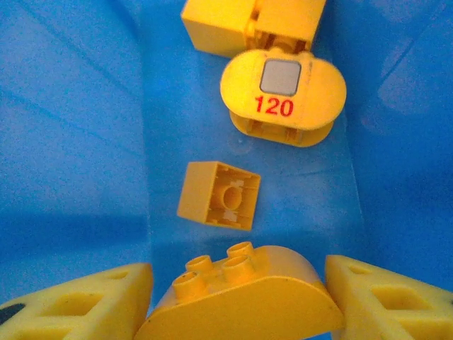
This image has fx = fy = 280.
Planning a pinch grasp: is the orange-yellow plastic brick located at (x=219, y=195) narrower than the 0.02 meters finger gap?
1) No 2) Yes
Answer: 1
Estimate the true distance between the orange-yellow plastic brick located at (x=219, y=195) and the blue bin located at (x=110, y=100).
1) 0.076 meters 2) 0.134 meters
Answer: 1
